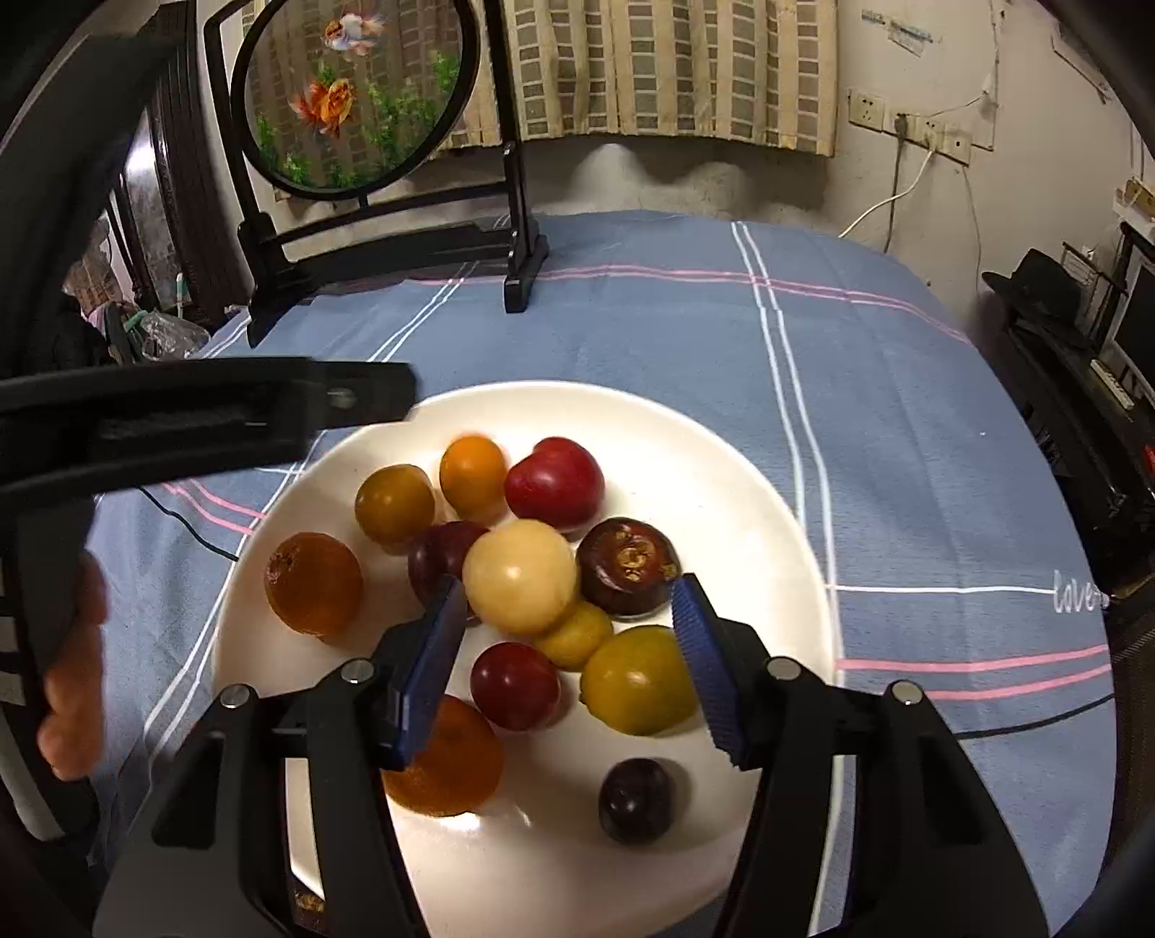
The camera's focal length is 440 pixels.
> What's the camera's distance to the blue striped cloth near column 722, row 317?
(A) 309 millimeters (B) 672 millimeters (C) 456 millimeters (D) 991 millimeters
(A)
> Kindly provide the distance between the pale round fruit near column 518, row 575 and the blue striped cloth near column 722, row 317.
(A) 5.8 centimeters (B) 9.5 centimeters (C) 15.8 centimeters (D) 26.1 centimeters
(D)
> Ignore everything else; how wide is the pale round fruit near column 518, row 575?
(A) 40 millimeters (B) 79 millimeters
(A)
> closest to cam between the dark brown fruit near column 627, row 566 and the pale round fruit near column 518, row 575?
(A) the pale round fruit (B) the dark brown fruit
(A)
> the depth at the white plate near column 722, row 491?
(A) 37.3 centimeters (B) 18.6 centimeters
(B)
